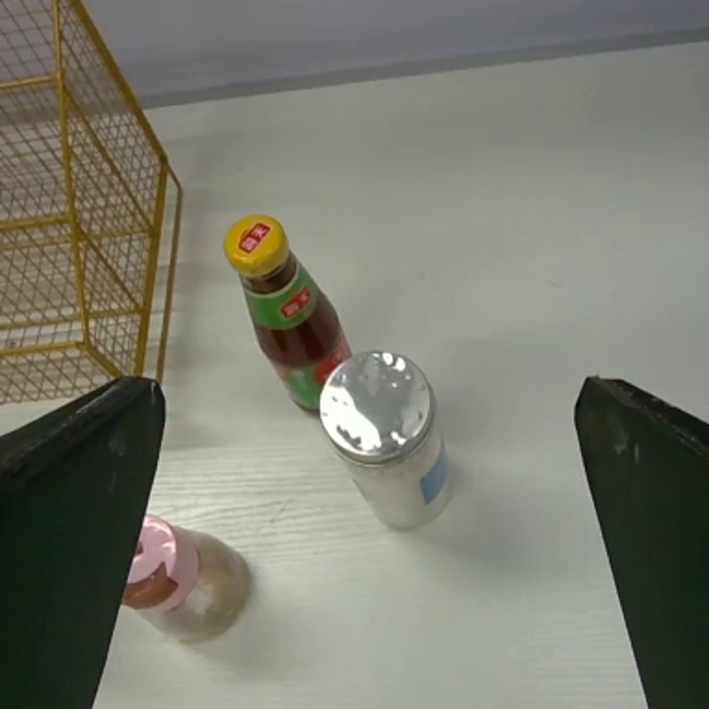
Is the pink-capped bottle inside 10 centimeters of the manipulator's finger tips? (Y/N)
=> N
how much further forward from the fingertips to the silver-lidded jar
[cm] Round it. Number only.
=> 11
